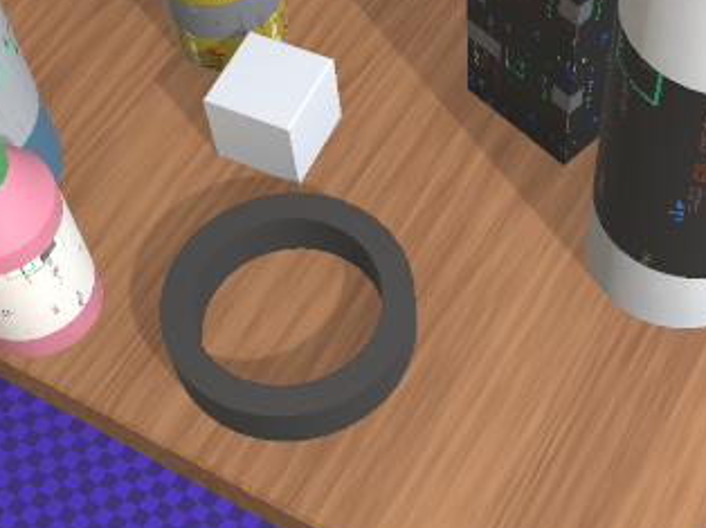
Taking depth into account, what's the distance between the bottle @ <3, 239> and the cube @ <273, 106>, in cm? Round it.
13 centimeters
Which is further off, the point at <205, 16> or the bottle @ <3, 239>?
the point at <205, 16>
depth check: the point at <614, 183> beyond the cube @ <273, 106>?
no
